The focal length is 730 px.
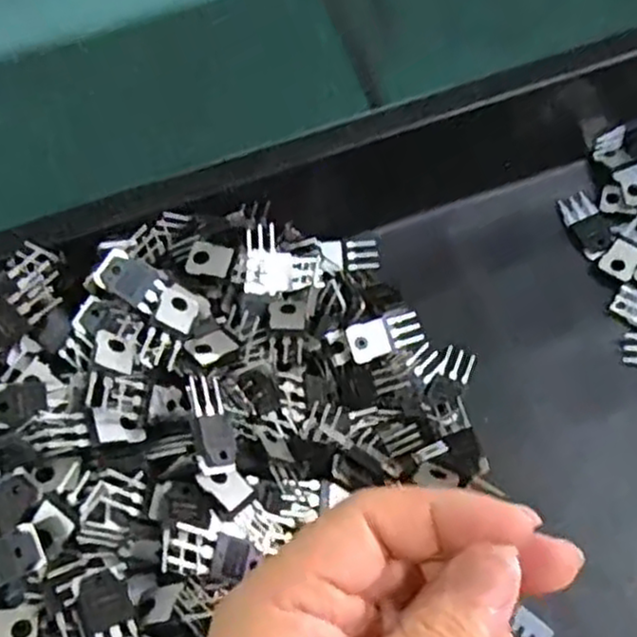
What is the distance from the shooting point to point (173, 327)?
0.906ft

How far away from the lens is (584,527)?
0.312 m

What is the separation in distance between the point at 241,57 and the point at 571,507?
30.2 centimetres

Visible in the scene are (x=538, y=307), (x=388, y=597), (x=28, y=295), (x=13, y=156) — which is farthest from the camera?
(x=13, y=156)

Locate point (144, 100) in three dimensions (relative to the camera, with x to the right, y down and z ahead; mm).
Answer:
(-101, -127, 421)

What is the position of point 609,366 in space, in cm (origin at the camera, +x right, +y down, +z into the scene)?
(13.2, 2.2, 33.3)

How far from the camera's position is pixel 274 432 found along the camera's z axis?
28.2cm

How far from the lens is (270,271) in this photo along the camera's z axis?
0.311 metres

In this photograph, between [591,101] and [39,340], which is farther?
[591,101]

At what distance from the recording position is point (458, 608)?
0.184m

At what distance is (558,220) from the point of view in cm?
36.1

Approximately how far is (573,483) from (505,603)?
0.148 meters

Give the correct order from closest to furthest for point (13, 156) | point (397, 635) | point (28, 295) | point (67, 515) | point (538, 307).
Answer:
1. point (397, 635)
2. point (67, 515)
3. point (28, 295)
4. point (538, 307)
5. point (13, 156)

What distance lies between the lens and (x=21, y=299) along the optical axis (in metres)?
0.277

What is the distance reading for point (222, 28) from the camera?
17.29 inches

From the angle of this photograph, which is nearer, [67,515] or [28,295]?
[67,515]

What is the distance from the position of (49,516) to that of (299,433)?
0.308ft

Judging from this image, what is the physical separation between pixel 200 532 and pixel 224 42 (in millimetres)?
304

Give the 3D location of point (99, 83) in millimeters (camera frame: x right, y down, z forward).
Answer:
(-129, -138, 425)

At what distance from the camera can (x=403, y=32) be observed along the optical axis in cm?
40.8

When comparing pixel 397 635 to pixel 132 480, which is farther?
pixel 132 480

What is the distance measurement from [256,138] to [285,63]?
0.173 ft

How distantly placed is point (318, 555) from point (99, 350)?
12.4 cm
